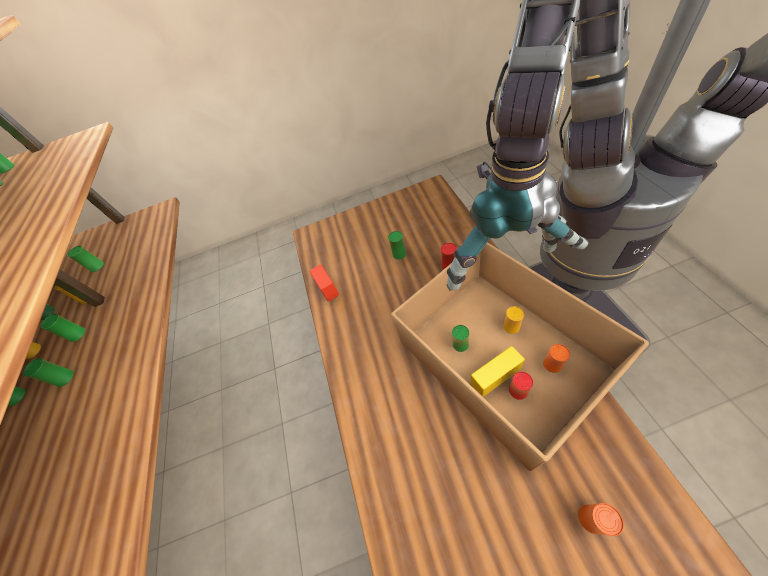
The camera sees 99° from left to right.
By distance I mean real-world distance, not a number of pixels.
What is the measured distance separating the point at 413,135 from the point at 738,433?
2655mm

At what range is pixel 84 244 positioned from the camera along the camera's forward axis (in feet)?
5.38

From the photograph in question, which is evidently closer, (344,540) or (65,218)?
(65,218)

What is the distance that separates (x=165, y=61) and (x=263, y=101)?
54.6 centimetres

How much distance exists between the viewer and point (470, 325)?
123.3 cm

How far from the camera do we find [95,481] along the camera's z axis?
0.94 m

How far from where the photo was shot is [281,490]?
1.71 m

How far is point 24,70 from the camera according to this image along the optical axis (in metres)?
1.73

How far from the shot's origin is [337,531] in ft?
5.12

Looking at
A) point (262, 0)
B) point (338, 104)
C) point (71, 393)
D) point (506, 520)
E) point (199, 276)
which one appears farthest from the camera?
point (199, 276)

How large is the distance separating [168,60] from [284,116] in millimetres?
688

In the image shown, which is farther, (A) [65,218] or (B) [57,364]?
(B) [57,364]

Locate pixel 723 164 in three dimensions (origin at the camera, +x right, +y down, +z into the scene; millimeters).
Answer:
(1729, -629, 1670)

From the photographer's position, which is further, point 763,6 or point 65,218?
point 763,6

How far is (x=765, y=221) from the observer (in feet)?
5.22

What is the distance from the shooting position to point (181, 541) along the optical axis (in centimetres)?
166.2

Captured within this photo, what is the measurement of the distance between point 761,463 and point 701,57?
1881 mm

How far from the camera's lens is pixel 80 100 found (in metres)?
1.89

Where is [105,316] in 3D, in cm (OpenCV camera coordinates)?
(-112.0, 11.5, 131.9)

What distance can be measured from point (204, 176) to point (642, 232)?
103.74 inches

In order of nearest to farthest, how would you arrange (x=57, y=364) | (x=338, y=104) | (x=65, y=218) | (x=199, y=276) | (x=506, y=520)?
(x=506, y=520) → (x=65, y=218) → (x=57, y=364) → (x=338, y=104) → (x=199, y=276)

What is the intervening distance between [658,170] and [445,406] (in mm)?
945

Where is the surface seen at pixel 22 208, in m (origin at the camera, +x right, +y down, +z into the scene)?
(-1.207, -0.265, 1.095)
